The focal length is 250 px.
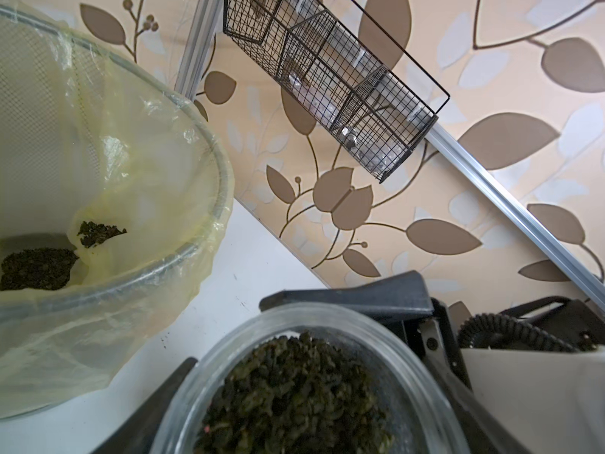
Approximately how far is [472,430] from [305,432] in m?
0.041

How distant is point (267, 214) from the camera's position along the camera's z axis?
0.726 metres

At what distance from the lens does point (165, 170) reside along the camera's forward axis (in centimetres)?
27.9

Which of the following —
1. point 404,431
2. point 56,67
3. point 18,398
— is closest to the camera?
point 404,431

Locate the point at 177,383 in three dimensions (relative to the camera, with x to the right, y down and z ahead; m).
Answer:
(-0.038, 0.045, 0.078)

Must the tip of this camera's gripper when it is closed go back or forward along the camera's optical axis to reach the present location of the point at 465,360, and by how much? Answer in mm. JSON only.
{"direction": "forward", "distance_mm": 34}

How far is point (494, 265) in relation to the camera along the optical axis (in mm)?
530

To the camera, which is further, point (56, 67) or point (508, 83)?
point (508, 83)

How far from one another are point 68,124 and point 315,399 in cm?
34.8

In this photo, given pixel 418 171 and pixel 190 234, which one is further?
pixel 418 171

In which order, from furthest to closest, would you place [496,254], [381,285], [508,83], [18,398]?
[496,254], [508,83], [18,398], [381,285]

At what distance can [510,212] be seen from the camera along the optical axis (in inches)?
18.18

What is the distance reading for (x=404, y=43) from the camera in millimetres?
450

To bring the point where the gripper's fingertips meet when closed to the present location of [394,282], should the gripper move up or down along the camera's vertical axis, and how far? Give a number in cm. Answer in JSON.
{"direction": "up", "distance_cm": 2.3}

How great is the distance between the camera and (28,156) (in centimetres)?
28.0

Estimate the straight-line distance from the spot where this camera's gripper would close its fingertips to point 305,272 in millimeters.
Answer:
551

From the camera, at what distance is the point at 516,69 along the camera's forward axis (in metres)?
0.402

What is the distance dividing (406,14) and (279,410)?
1.854 ft

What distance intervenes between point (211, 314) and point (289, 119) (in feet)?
1.406

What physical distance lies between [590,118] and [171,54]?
2.628 ft

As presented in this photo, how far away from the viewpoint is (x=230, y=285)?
1.648 feet

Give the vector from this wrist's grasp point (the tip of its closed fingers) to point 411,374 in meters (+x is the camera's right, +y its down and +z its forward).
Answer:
(0.031, -0.007, -0.017)

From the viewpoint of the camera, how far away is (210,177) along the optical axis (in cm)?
25.4

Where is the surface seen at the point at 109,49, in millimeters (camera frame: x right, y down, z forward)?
(-190, -164, 258)

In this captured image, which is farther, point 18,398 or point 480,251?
point 480,251

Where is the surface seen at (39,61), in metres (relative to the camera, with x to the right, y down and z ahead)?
(-0.239, -0.141, 0.241)

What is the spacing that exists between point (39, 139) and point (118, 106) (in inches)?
3.59
